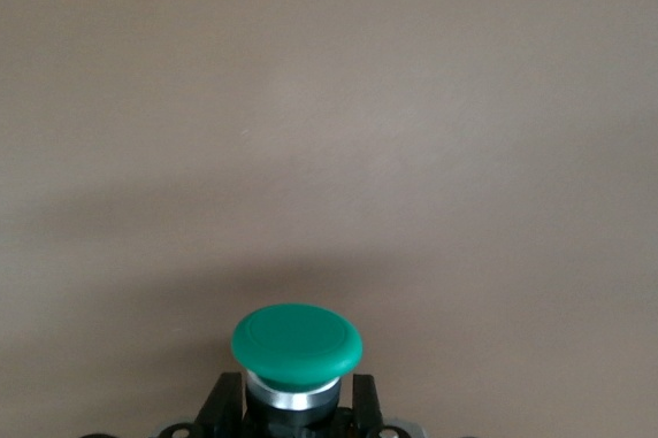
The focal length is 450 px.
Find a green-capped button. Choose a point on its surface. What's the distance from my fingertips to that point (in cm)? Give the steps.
Where the fingertips would meet: pixel (299, 401), depth ≈ 16.4 cm
Green-capped button: pixel (293, 344), depth ≈ 12.9 cm
Ahead = object depth − fingertip depth = 12.9 − 16.4 = -3.5 cm
Right of the fingertips ≈ 0.1 cm
Down from the fingertips ≈ -2.9 cm
Distance = √(ahead² + right² + down²) = √((-3.5)² + 0.1² + (-2.9)²) = 4.5 cm
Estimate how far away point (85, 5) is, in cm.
33.5
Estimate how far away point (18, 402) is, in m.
0.360
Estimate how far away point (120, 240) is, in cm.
34.9
